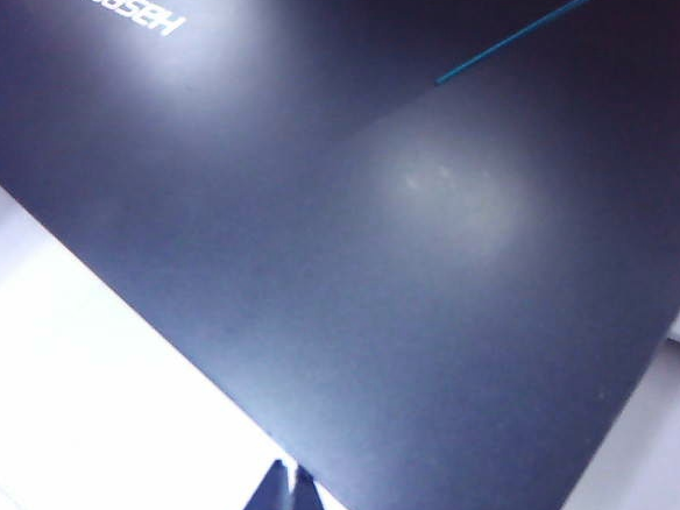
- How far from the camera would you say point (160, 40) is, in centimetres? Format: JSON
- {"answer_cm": 17.1}
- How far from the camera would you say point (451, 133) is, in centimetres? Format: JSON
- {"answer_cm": 13.2}
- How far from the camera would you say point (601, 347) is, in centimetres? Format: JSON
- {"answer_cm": 9.7}
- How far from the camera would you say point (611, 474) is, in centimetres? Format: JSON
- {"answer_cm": 12.5}
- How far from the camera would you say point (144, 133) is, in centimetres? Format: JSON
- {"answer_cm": 14.8}
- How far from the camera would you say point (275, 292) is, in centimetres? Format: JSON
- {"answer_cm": 11.4}
